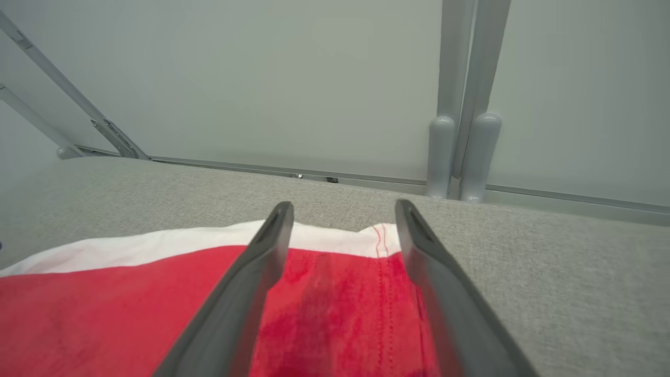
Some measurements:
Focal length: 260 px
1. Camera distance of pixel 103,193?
Around 26.9 centimetres
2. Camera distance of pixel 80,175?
Around 31.5 centimetres
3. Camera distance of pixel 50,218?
Around 24.8 centimetres
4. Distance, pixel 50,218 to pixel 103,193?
Around 5.2 centimetres
